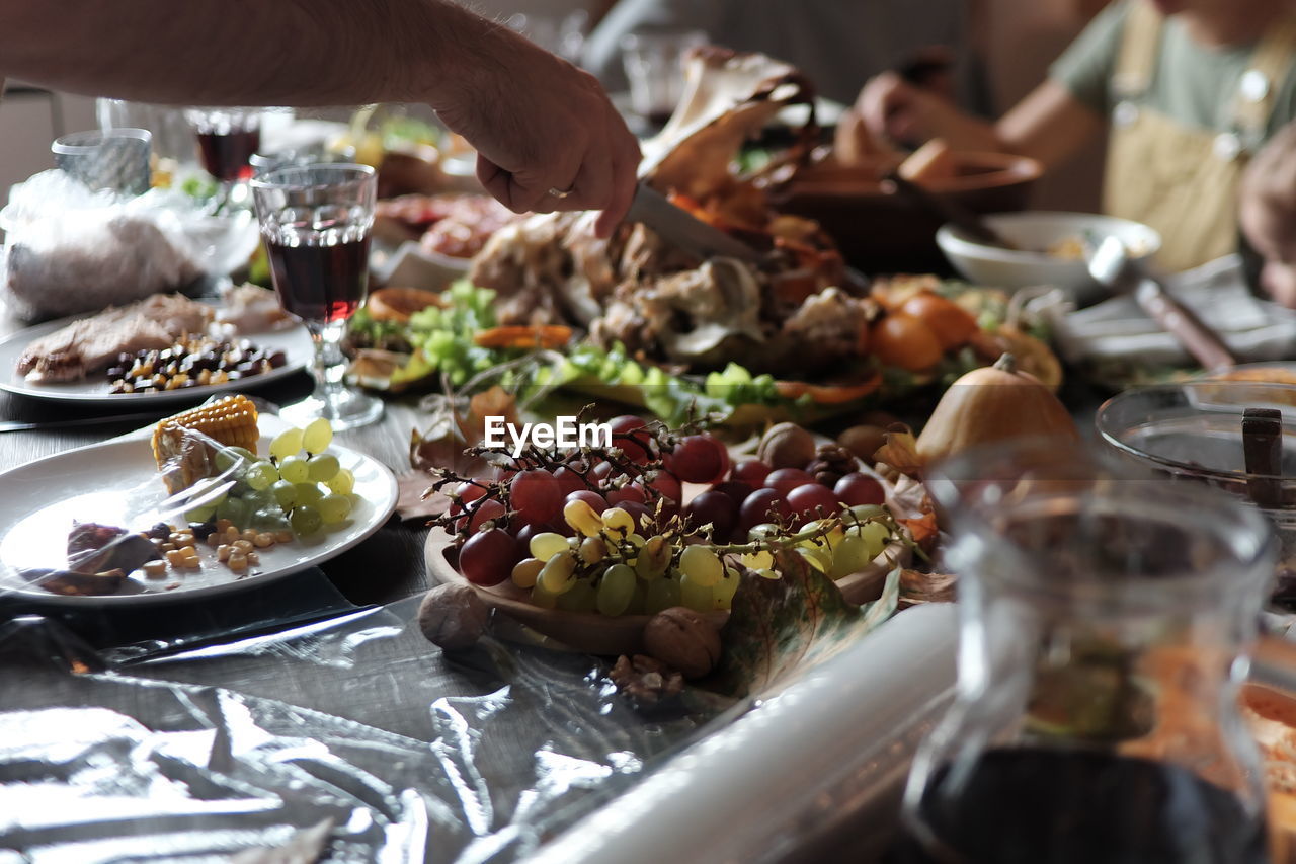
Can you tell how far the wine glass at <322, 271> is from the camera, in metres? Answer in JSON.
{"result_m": 1.19}
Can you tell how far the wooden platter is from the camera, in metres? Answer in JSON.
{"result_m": 0.89}
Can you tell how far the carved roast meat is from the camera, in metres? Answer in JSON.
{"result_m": 1.28}
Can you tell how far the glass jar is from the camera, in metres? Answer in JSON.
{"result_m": 0.63}
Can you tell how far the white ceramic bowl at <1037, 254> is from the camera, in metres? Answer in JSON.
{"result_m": 1.56}
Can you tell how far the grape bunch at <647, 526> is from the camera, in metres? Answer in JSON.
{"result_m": 0.92}
